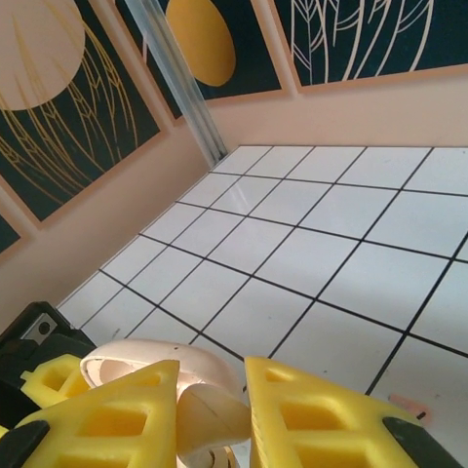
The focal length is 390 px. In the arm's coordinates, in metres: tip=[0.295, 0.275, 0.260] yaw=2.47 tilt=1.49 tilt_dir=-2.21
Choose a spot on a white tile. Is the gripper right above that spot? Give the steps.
White tile: pixel (384, 283)
Spot straight below the gripper: (216, 386)
Error right in the image ≈ 0.097 m
Error up in the image ≈ 0.254 m
Image right, in the arm's axes = (cos(yaw), sin(yaw)) = (cos(2.47), sin(2.47)) = (-0.783, 0.622)
Image up, in the arm's axes = (-sin(yaw), cos(yaw)) = (-0.622, -0.783)
Move = error right × image right + error up × image up = 0.097 × (-0.783, 0.622) + 0.254 × (-0.622, -0.783) = (-0.234, -0.139) m
New position = tip + move = (0.295, 0.275) + (-0.234, -0.139) = (0.061, 0.136) m
Length of the move = √((-0.234)² + (-0.139)²) = 0.272 m
Lined up (within 0.02 m)? 0.272 ≥ 0.02, so no
